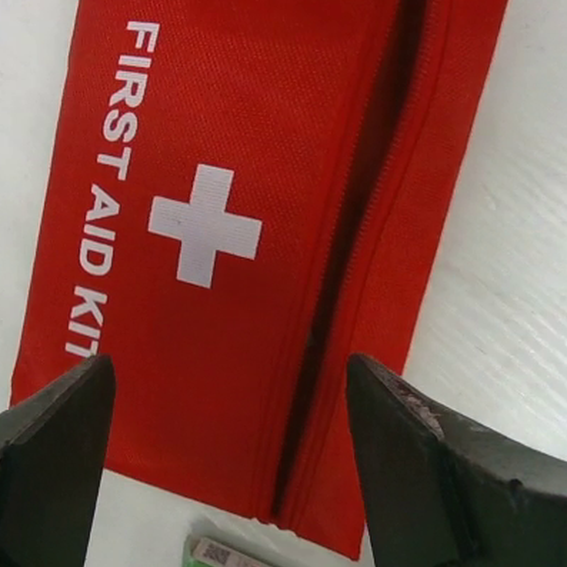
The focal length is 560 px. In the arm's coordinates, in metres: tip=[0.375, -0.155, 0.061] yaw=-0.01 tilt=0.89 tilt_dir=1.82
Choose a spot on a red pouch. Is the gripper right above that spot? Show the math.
Red pouch: pixel (227, 166)
Going straight down, the gripper lands at: (246, 357)
Error right in the picture ≈ -0.005 m
Error up in the picture ≈ 0.057 m
Picture right, in the arm's axes = (cos(yaw), sin(yaw)) = (cos(-0.01), sin(-0.01)) = (1.000, -0.010)
Picture up, in the arm's axes = (-sin(yaw), cos(yaw)) = (0.010, 1.000)
Move = error right × picture right + error up × picture up = -0.005 × (1.000, -0.010) + 0.057 × (0.010, 1.000) = (-0.004, 0.057) m
Goal = tip + move = (0.375, -0.155) + (-0.004, 0.057) = (0.371, -0.098) m
Length of the move = √((-0.004)² + 0.057²) = 0.057 m
Lined up (within 0.02 m)? 0.057 ≥ 0.02, so no
